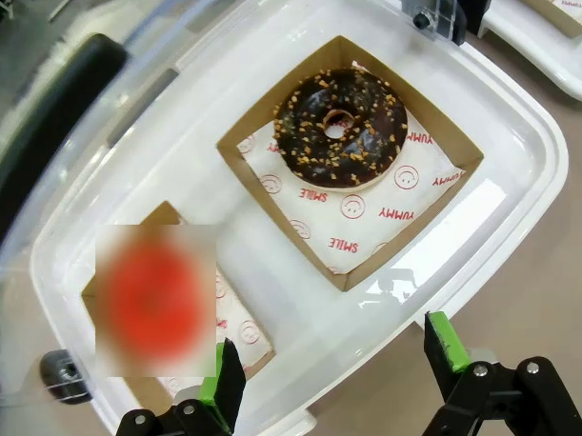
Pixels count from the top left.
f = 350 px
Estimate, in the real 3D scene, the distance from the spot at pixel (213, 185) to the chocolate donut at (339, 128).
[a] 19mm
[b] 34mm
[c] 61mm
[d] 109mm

d

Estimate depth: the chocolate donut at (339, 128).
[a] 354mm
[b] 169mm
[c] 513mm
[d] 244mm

d

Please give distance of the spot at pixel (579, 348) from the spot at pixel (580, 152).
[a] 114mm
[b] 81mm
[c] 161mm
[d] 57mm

c

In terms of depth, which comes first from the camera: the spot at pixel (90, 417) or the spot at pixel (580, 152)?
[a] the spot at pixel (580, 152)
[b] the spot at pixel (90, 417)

a

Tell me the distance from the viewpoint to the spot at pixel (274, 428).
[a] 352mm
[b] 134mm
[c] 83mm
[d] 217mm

d

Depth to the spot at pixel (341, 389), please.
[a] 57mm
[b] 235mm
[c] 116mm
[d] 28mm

b

